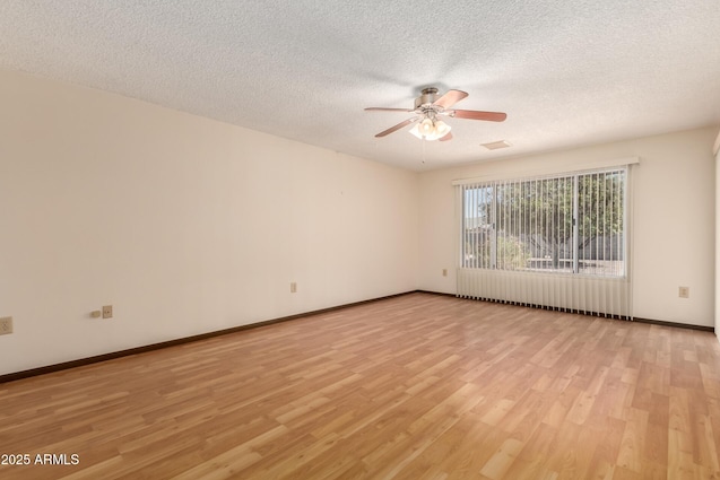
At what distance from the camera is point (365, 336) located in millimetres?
3738

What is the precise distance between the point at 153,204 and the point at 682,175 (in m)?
6.02

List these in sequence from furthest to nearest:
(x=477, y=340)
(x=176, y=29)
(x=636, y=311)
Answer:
(x=636, y=311)
(x=477, y=340)
(x=176, y=29)

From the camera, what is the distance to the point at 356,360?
2.99 m

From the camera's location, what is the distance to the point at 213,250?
148 inches

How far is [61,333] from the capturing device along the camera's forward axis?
2816mm

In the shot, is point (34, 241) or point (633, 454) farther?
point (34, 241)

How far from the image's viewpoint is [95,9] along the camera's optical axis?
6.28ft

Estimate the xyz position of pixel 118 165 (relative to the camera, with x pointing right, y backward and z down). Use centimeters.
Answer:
(-226, -311, -70)

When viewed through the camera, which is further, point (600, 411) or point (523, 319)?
point (523, 319)

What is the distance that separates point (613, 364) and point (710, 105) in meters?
2.68

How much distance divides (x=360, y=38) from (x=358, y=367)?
2.50 m

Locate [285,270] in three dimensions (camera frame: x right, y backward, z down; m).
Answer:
(-1.00, -4.46, 0.41)

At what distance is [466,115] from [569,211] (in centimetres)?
304

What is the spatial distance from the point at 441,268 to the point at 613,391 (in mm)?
4003

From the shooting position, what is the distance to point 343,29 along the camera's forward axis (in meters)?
2.08

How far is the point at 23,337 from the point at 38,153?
1489 millimetres

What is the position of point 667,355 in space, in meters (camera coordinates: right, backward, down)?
(2.89, -3.12, 1.09)

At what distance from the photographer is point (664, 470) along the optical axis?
5.22ft

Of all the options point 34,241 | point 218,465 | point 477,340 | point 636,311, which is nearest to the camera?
point 218,465

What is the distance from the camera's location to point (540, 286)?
5093 millimetres

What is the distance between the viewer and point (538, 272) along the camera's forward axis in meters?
5.14

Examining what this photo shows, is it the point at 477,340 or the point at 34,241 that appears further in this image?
the point at 477,340
